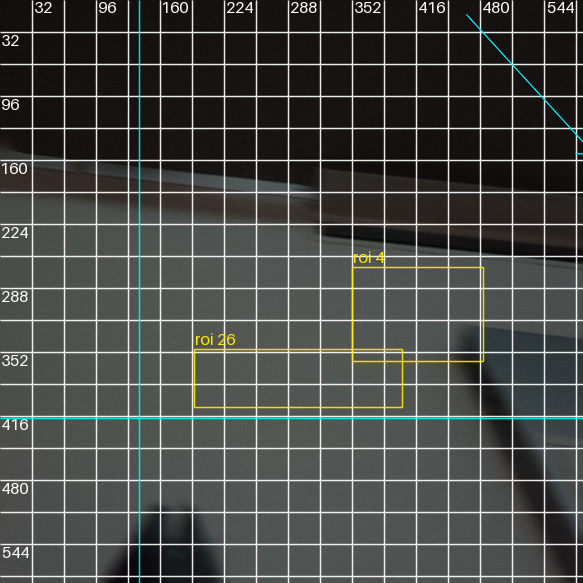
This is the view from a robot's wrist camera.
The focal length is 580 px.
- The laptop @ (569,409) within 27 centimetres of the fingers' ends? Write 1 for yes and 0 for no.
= 0
